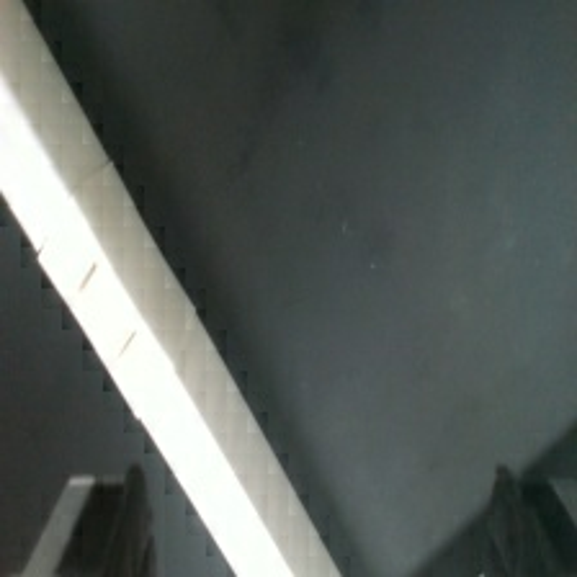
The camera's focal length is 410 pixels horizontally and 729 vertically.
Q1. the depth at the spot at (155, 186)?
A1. approximately 0.170 meters

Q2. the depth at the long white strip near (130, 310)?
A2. approximately 0.152 meters

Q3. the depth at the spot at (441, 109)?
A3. approximately 0.158 meters

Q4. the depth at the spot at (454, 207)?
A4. approximately 0.165 meters

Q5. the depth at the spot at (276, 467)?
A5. approximately 0.186 meters

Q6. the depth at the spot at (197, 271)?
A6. approximately 0.178 meters

